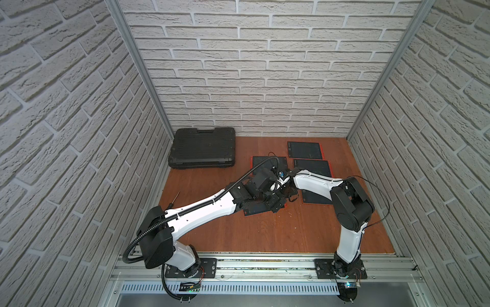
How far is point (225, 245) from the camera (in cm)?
81.5
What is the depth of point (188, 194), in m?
0.973
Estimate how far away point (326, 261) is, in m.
0.770
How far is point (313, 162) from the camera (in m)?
1.103
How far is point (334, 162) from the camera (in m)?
1.108
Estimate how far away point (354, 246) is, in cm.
59.1
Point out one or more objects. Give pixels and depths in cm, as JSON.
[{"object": "red tablet", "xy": [271, 168], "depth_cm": 82.1}, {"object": "red tablet", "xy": [305, 150], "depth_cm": 116.1}, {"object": "black plastic tool case", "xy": [191, 147], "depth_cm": 106.9}]
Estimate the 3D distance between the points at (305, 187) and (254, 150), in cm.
56.4
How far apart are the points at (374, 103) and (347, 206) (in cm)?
78.9
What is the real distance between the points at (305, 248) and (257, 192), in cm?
43.3
